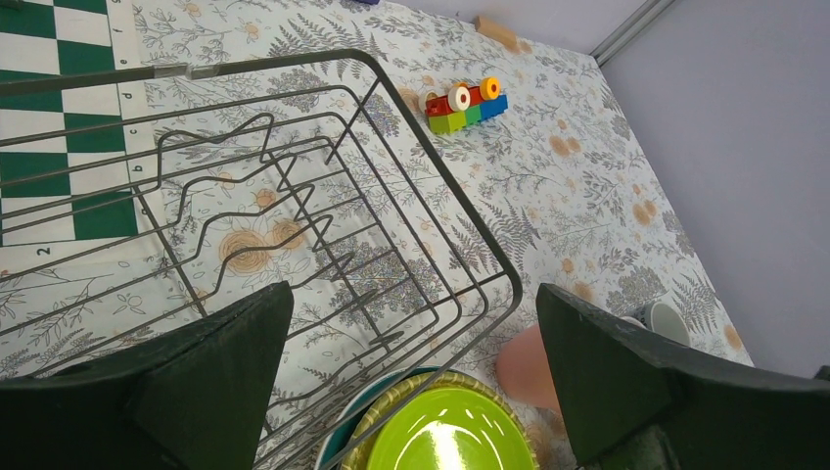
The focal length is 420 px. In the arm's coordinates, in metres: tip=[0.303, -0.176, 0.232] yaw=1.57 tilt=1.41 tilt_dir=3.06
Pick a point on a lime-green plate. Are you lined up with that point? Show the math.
Lime-green plate: pixel (450, 431)
Where the gripper would land if lowered straight down: (276, 391)
Error right in the picture ≈ 0.130 m
Error up in the picture ≈ -0.025 m
Picture right, in the arm's axes = (cos(yaw), sin(yaw)) = (cos(1.57), sin(1.57)) = (0.001, 1.000)
Picture up, in the arm's axes = (-sin(yaw), cos(yaw)) = (-1.000, 0.001)
Move = error right × picture right + error up × picture up = 0.130 × (0.001, 1.000) + (-0.025) × (-1.000, 0.001) = (0.025, 0.130) m
Target = tip + move = (0.303, -0.176) + (0.025, 0.130) = (0.328, -0.046) m
Length of the move = √(0.025² + 0.130²) = 0.132 m
Lined up (within 0.02 m)? 0.132 ≥ 0.02, so no
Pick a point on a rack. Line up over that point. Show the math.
Rack: pixel (346, 198)
Where the gripper would land if lowered straight down: (276, 391)
Error right in the picture ≈ 0.038 m
Error up in the picture ≈ 0.187 m
Picture right, in the arm's axes = (cos(yaw), sin(yaw)) = (cos(1.57), sin(1.57)) = (0.001, 1.000)
Picture up, in the arm's axes = (-sin(yaw), cos(yaw)) = (-1.000, 0.001)
Move = error right × picture right + error up × picture up = 0.038 × (0.001, 1.000) + 0.187 × (-1.000, 0.001) = (-0.187, 0.038) m
Target = tip + move = (0.303, -0.176) + (-0.187, 0.038) = (0.116, -0.138) m
Length of the move = √((-0.187)² + 0.038²) = 0.191 m
Lined up to begin with (within 0.02 m)? 0.191 ≥ 0.02, so no
